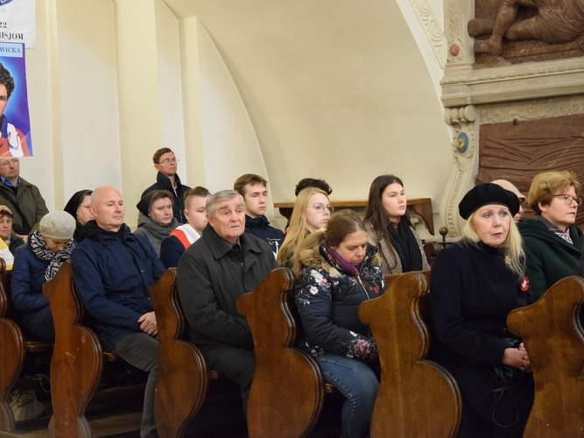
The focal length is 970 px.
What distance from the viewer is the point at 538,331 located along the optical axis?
309 centimetres

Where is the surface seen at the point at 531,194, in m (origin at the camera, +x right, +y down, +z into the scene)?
(1.05, -0.11, 4.25)

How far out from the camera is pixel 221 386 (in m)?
4.52

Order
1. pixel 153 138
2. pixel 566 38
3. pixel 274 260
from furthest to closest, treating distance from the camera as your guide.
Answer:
pixel 153 138 > pixel 566 38 > pixel 274 260

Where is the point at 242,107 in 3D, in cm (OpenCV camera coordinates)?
(-45, -102, 887)

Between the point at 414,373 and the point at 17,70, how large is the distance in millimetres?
3358

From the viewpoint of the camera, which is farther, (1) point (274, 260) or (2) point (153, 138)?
(2) point (153, 138)

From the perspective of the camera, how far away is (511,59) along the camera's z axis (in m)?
7.22

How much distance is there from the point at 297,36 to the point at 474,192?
4641mm

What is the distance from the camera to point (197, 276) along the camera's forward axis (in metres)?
4.05

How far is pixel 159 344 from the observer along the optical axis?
4243 mm

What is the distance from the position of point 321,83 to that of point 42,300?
399 cm

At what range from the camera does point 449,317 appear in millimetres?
3345

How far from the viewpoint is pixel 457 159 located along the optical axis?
7.50 meters

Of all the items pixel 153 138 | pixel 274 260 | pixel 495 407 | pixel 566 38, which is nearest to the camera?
pixel 495 407

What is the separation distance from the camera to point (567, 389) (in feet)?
9.91

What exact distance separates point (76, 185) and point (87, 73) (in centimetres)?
98

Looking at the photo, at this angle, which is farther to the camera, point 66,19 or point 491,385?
point 66,19

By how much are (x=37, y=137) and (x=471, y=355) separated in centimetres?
552

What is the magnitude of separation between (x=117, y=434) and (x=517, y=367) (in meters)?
2.09

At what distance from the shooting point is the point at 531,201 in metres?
4.24

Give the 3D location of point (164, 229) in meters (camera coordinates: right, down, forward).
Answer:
(-0.79, 0.07, 5.95)

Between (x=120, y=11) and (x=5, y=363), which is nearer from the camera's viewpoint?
(x=5, y=363)
